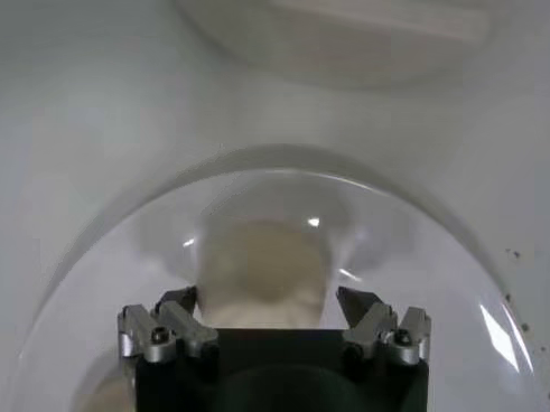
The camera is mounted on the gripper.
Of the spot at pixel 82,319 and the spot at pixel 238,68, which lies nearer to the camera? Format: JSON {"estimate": "spot at pixel 82,319"}
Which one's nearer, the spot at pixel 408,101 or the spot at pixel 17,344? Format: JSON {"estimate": "spot at pixel 17,344"}
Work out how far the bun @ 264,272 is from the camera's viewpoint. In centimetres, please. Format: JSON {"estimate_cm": 25.2}
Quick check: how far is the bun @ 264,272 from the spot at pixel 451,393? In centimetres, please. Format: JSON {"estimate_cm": 14.4}
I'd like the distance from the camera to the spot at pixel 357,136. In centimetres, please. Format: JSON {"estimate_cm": 26.4}
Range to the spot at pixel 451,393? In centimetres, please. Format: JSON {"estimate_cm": 24.3}
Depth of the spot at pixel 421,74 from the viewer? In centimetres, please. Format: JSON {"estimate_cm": 27.4}
